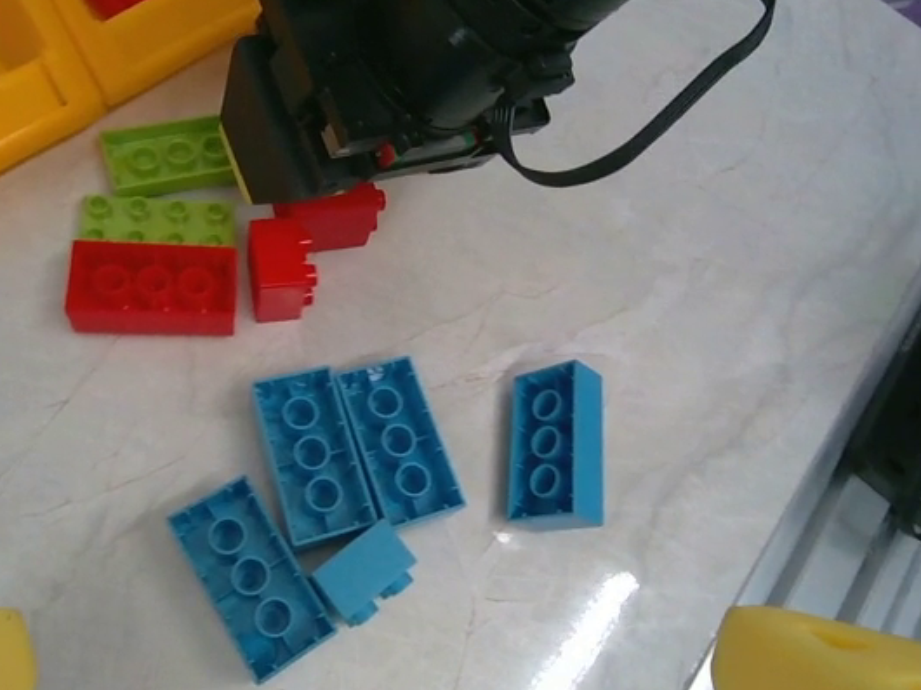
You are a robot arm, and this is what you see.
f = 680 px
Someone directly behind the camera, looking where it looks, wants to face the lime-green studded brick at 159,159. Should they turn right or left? Left
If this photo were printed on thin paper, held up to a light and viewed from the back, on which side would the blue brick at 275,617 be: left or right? Right
